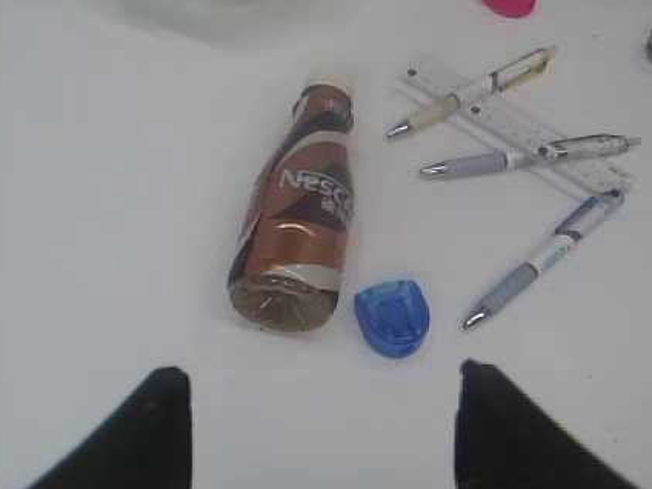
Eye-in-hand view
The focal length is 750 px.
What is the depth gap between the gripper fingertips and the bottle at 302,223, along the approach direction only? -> approximately 25.6cm
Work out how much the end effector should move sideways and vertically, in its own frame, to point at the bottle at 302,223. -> 0.8cm to the left, then 6.6cm down
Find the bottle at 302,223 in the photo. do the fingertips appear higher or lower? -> lower
